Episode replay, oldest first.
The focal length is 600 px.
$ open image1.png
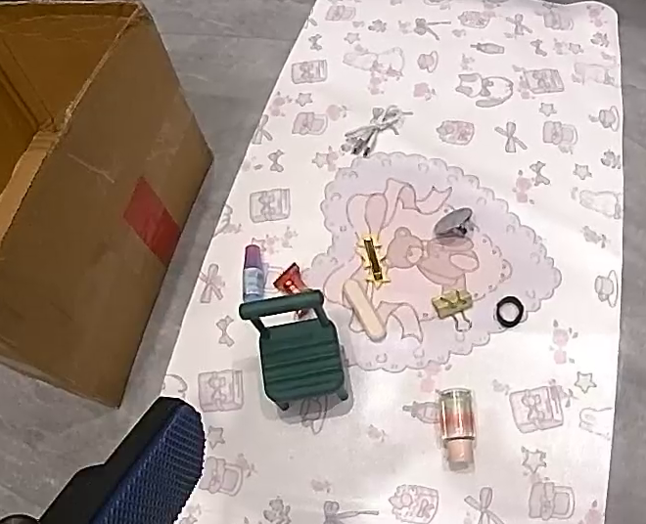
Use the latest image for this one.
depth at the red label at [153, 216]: 0.541 meters
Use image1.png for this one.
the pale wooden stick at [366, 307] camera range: 0.525 meters
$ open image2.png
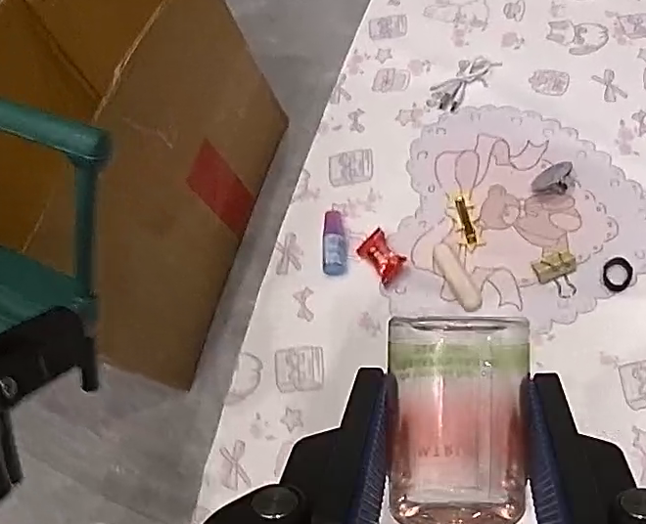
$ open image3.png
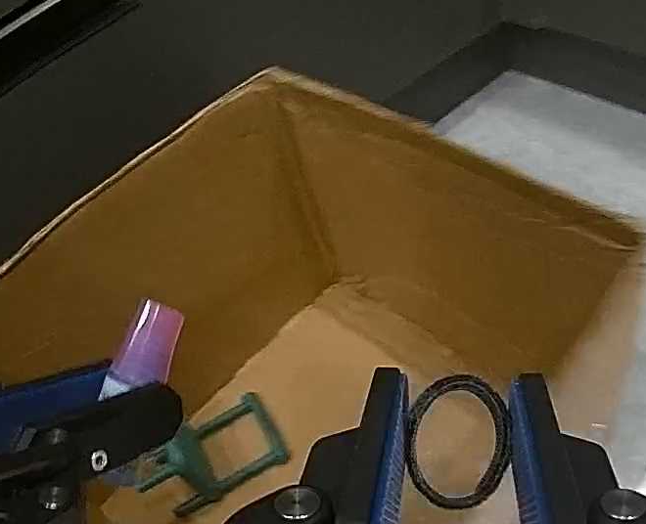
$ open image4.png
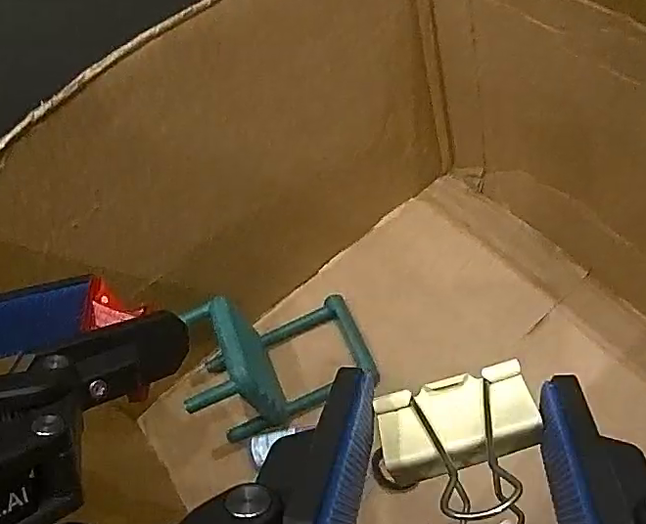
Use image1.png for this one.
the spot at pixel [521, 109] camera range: 0.609 meters
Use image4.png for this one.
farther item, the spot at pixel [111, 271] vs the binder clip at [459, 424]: the spot at pixel [111, 271]
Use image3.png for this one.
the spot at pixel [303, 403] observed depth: 0.447 meters
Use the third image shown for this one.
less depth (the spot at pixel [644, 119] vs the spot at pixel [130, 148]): the spot at pixel [130, 148]
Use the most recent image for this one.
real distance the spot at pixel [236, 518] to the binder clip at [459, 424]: 0.067 meters
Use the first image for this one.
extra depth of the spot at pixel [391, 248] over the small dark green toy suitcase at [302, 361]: 0.076 meters
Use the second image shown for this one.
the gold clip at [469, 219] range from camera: 0.485 meters
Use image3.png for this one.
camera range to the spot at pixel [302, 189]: 0.442 meters
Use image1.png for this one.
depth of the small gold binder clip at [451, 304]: 0.512 meters
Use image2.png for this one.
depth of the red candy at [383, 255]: 0.490 meters
